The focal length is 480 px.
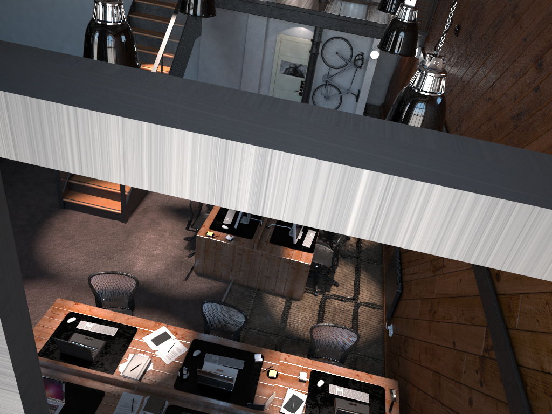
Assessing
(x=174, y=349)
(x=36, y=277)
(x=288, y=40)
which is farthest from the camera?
(x=288, y=40)

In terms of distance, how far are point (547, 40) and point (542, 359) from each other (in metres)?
2.45

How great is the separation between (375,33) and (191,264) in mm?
5911

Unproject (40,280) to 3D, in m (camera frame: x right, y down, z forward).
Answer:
(-3.40, 1.05, 6.89)

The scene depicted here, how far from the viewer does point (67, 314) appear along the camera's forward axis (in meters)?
5.54

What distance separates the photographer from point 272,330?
6.77m

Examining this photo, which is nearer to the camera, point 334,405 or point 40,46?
point 334,405

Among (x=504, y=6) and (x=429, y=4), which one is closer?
(x=504, y=6)

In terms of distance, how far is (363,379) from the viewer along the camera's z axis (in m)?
5.40

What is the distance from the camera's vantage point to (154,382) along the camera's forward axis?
4988mm

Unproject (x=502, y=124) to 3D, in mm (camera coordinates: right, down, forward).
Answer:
(2035, -740, 4302)

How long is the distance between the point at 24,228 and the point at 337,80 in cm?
756

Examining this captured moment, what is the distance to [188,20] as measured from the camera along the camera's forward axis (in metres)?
9.17

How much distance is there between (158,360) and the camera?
521cm

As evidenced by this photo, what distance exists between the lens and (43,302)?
6565 mm

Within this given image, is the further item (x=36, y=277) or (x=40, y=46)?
(x=40, y=46)

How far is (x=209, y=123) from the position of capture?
37 centimetres

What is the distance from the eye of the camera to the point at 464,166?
37 centimetres

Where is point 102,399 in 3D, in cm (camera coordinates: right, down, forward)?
(-172, 191, 474)

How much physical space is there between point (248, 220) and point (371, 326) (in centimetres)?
245

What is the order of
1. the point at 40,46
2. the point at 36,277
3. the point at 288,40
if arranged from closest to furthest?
1. the point at 36,277
2. the point at 288,40
3. the point at 40,46

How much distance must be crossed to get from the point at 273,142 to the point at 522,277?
11.2 feet

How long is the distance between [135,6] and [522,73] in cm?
767
